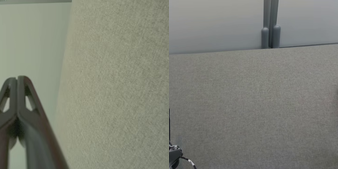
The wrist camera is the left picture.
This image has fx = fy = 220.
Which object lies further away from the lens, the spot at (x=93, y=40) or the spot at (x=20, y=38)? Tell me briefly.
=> The spot at (x=20, y=38).
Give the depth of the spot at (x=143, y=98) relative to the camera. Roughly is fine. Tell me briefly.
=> Approximately 219 millimetres.
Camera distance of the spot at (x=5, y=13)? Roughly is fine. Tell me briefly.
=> About 649 millimetres.
